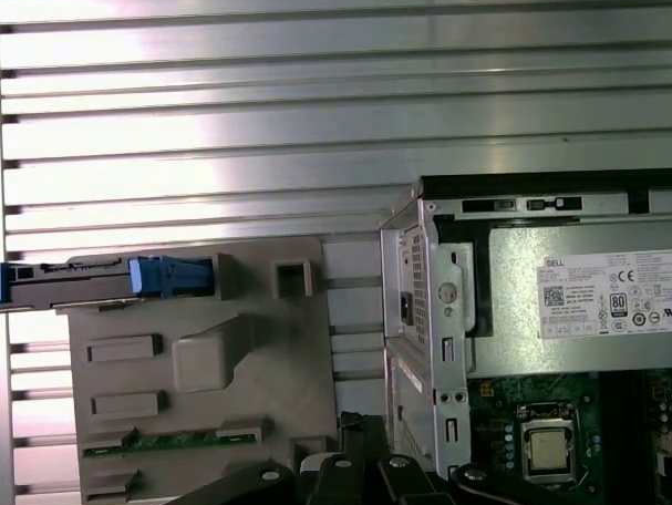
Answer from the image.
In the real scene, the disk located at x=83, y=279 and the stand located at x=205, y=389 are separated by 8.4cm, point to point.
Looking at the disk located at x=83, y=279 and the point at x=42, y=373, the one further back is the point at x=42, y=373.
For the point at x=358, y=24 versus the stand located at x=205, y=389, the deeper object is the point at x=358, y=24.
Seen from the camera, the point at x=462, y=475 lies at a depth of 10.4cm.
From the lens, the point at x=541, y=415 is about 35.4cm away.
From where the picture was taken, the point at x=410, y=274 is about 32.6cm away.
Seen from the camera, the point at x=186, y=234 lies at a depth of 37.8cm.
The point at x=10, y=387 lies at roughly 36.8cm from the camera.
